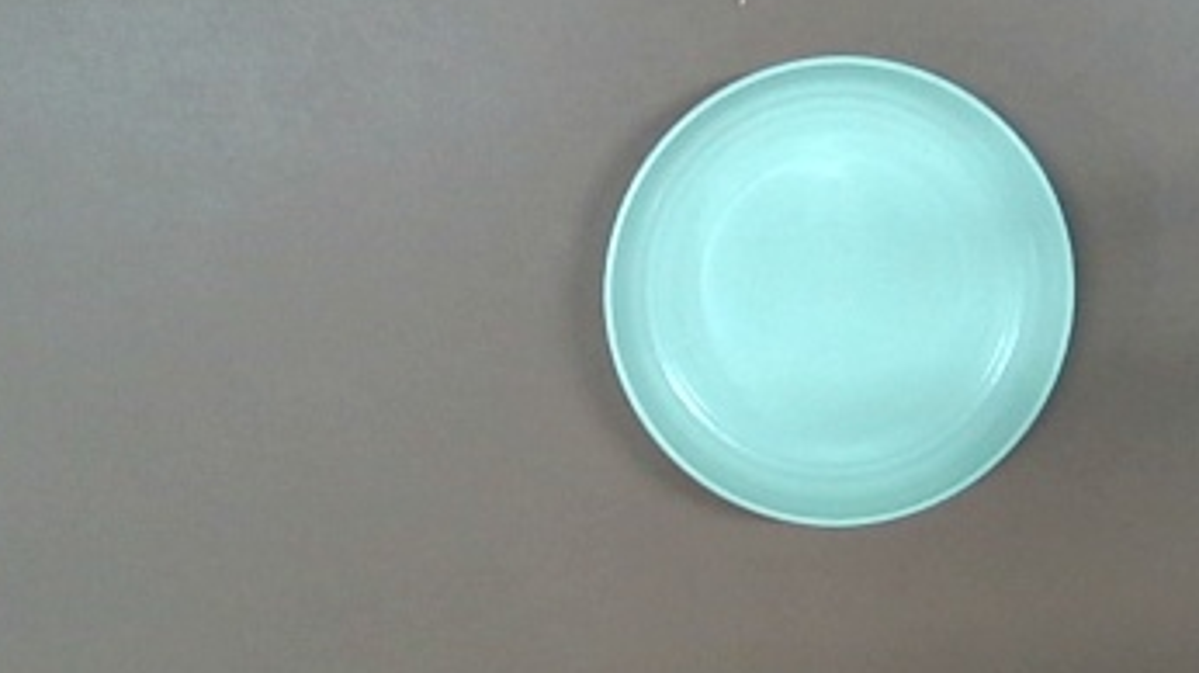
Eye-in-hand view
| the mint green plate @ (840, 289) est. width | 7.2 inches |
